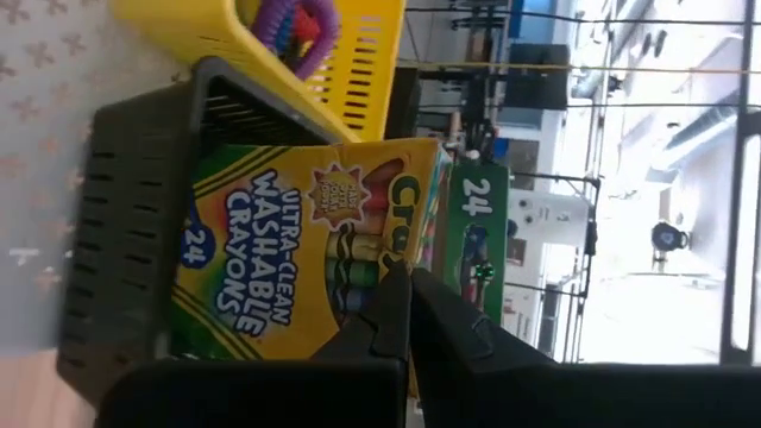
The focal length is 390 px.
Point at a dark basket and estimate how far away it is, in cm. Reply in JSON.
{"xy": [164, 126], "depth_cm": 10.6}
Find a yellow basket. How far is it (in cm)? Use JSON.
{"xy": [196, 27], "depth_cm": 11.3}
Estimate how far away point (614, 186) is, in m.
2.93
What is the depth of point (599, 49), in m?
3.00
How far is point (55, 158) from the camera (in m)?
0.12
